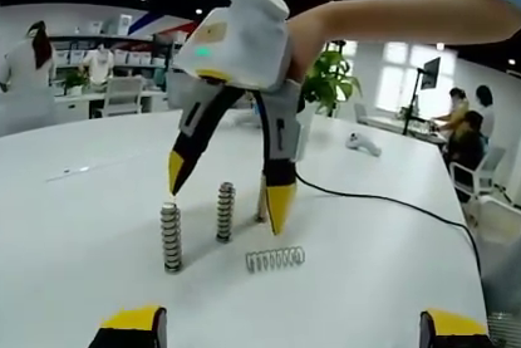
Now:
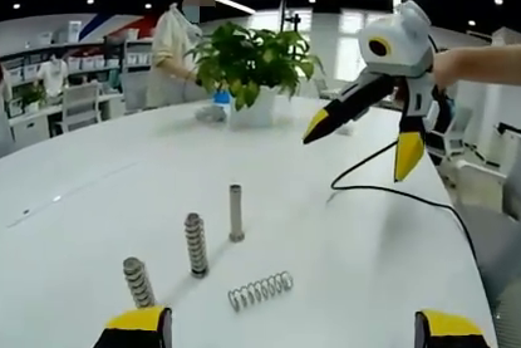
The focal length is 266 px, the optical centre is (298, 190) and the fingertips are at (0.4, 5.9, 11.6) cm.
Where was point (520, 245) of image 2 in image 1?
out of view
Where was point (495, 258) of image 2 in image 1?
[497, 271]
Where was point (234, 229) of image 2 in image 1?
[259, 210]
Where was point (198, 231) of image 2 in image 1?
[230, 199]
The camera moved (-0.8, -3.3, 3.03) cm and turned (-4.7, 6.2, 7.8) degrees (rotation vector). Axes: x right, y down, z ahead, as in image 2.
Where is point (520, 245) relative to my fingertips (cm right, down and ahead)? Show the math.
Same point in image 1: out of view, so can't triangulate
Depth by eye ≈ 19.8 cm
Right of the camera ≈ 22.9 cm
Down from the camera ≈ 5.7 cm
Offset = (right, down, depth) − fingertips = (22.9, 5.7, 19.8) − (0.4, 5.9, 11.6) = (22.5, -0.2, 8.2) cm
Would closing now pinch that exact spot? no
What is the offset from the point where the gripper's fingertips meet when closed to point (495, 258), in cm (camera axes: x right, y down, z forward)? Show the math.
Same point in image 1: (497, 271)
Lens distortion: too large to triangulate
Depth by eye ≈ 22.4 cm
Right of the camera ≈ 21.4 cm
Down from the camera ≈ 7.4 cm
Offset = (right, down, depth) − fingertips = (21.4, 7.4, 22.4) − (0.4, 5.9, 11.6) = (21.0, 1.5, 10.8) cm
Would closing now pinch that exact spot? no
